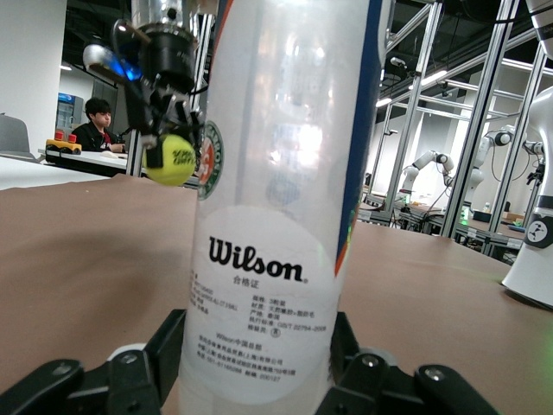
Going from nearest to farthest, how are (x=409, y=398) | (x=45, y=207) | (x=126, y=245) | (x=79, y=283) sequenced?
(x=409, y=398), (x=79, y=283), (x=126, y=245), (x=45, y=207)

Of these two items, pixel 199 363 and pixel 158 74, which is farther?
pixel 158 74

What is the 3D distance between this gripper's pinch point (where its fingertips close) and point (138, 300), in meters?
0.187

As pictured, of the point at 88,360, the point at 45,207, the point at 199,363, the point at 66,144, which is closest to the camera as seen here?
the point at 199,363

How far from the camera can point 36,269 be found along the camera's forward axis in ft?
1.079

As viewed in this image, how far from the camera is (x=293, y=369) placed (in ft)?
0.392

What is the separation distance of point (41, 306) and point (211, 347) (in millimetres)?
223

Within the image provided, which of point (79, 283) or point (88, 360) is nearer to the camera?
point (88, 360)

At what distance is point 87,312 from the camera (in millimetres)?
270

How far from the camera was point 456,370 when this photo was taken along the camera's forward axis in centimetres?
29.5

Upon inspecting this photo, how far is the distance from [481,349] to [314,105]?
0.357 m

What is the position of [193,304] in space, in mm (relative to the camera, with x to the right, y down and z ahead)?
(-33, 36, 128)

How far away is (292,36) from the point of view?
107mm

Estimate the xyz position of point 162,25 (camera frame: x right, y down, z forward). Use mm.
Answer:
(-129, -205, 367)

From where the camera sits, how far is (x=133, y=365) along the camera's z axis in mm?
108

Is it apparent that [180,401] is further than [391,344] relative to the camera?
No

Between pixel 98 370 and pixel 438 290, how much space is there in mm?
539

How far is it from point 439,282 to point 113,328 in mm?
526

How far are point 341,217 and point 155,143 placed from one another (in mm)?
314

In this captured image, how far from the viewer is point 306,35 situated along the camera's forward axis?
10.7cm

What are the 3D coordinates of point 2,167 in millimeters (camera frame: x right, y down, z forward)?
(-773, -123, 927)

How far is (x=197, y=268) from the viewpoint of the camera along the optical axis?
125 mm

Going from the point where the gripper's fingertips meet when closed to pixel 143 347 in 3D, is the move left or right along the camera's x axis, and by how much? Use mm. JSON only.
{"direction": "left", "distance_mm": 39}

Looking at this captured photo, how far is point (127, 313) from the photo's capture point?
0.922ft

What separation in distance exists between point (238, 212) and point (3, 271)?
1.054 ft

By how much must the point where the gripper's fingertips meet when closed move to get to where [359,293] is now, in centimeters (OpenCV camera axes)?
(11.8, 4.9, 28.7)

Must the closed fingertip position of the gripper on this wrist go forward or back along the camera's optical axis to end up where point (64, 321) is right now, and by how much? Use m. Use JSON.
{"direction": "forward", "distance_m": 0.088}
